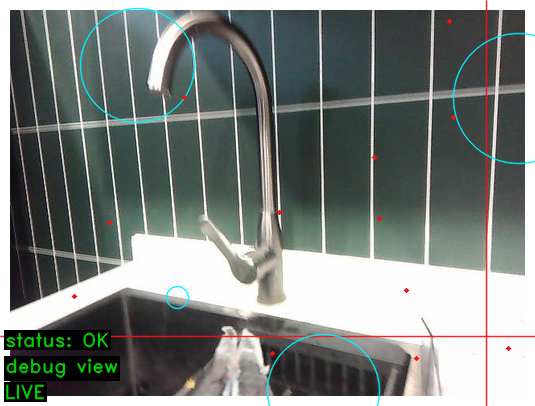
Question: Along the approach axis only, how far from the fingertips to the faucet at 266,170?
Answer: 40.8 centimetres

